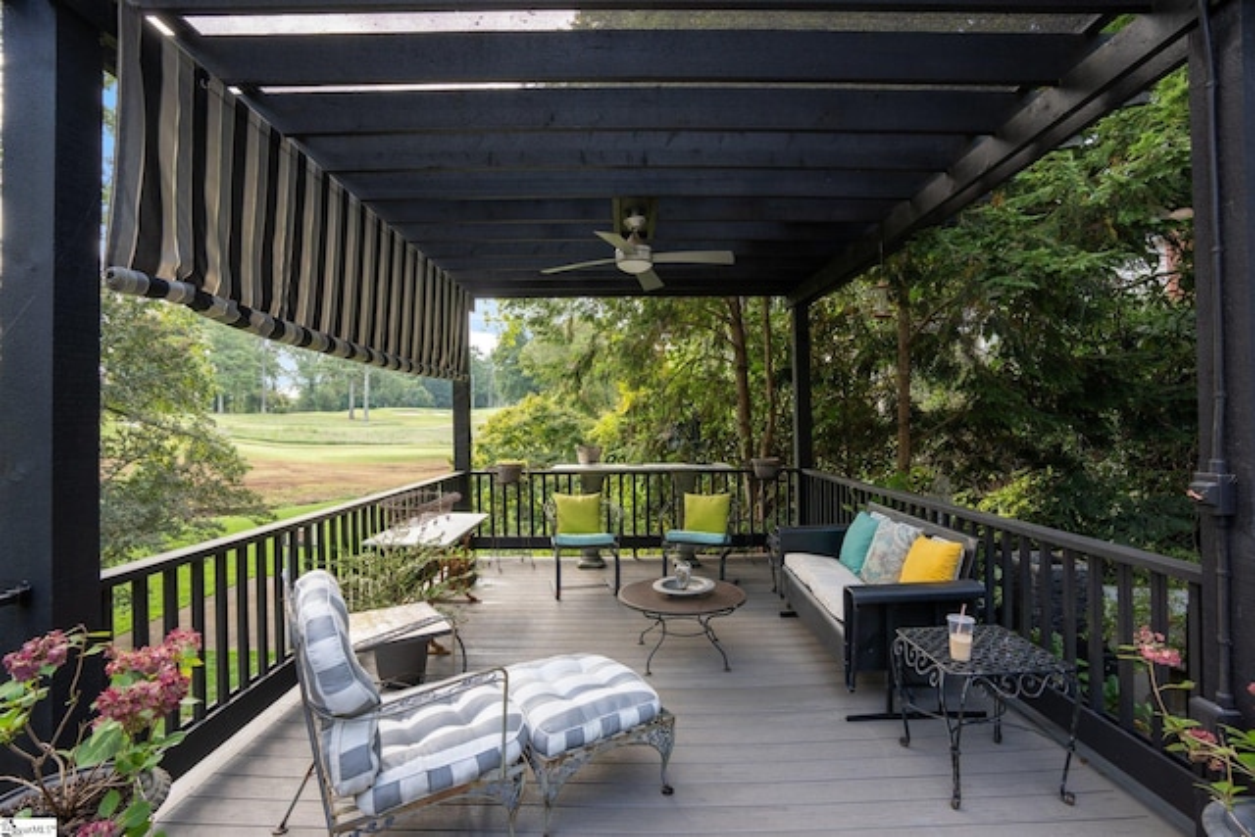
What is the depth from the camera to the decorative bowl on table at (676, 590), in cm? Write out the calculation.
Edges: (652, 586), (715, 586)
Actual size parallel to the image plane ≈ 39.6 cm
Apparent size = 715 - 652 = 63 px
Focal length ≈ 600 px
Distance from the camera = focal length * actual size / apparent size = 600 * 39.6 / 63 = 377.1 cm
